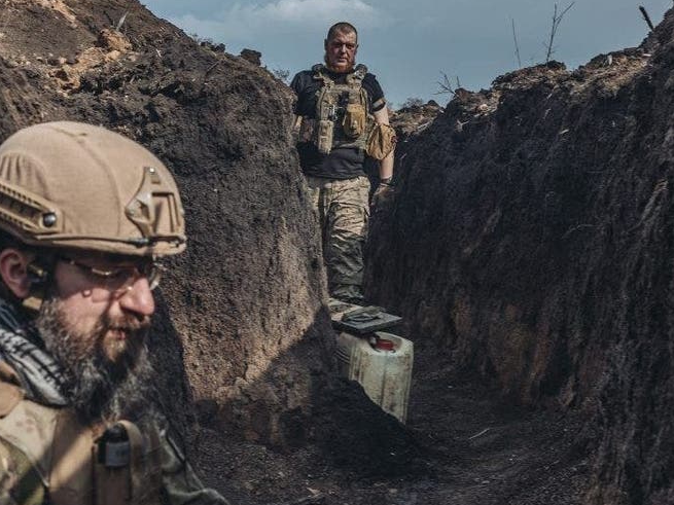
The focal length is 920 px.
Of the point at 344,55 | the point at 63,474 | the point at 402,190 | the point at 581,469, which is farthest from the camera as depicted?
the point at 402,190

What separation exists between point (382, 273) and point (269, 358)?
22.7 ft

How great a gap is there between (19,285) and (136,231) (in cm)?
36

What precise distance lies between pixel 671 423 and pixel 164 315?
108 inches

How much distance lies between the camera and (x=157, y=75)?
6314 millimetres

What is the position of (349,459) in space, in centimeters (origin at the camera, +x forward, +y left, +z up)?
(618, -8, -137)

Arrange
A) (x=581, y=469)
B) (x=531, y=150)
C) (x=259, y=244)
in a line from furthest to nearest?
(x=531, y=150) > (x=259, y=244) > (x=581, y=469)

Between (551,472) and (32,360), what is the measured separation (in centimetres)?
381

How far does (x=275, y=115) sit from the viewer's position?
6639 mm

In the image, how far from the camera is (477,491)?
590 cm

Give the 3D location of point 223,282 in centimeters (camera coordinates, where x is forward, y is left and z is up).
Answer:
(597, 74, -19)

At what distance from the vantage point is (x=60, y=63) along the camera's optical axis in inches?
252

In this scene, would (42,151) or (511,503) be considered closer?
(42,151)

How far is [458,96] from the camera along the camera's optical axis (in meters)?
13.4

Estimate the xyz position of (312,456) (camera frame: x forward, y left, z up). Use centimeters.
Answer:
(612, 17, -134)

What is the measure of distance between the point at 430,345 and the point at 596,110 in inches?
136

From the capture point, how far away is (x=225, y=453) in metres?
5.77

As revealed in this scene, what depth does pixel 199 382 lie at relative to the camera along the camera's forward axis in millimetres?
5879

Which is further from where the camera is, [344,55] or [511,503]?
[344,55]

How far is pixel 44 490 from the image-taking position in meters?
2.35

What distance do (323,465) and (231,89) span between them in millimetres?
2620

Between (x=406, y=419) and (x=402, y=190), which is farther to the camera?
(x=402, y=190)

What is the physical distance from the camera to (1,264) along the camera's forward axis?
99.2 inches
